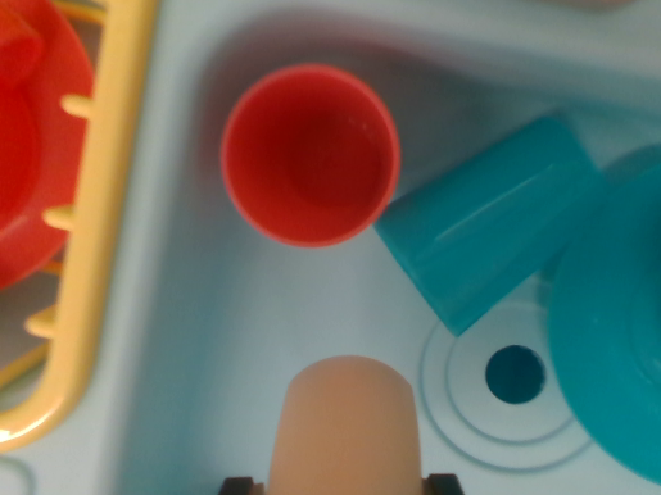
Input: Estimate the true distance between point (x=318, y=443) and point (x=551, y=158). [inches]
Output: 4.2
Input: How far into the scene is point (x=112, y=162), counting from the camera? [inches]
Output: 6.7
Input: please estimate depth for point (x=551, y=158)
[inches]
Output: 8.2
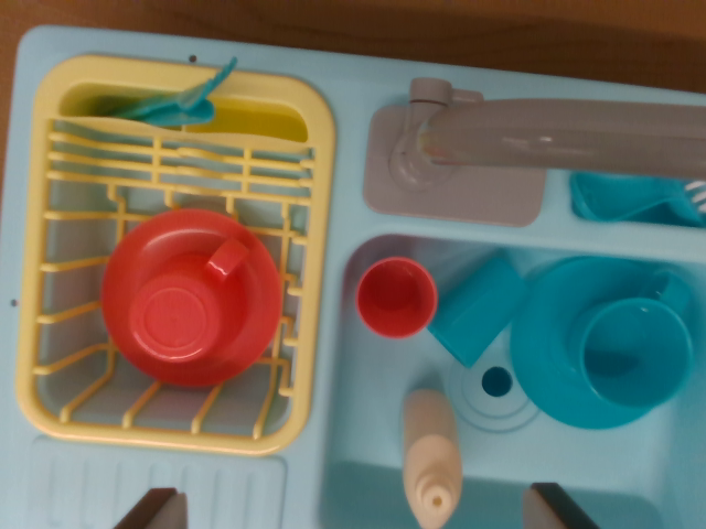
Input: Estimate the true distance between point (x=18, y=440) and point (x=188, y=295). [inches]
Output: 4.3
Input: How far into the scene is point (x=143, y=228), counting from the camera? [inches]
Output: 14.4
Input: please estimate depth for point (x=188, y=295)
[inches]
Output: 13.3
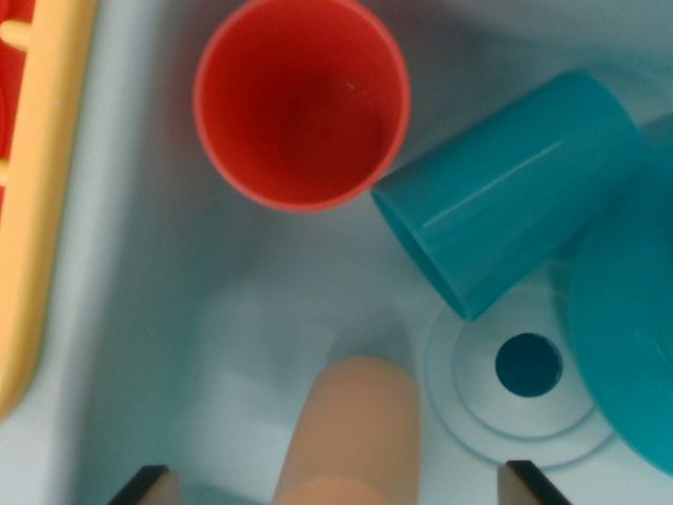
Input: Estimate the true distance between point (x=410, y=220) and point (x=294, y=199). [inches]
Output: 1.2
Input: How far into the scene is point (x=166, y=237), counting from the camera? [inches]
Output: 5.7
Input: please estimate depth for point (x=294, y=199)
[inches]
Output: 5.2
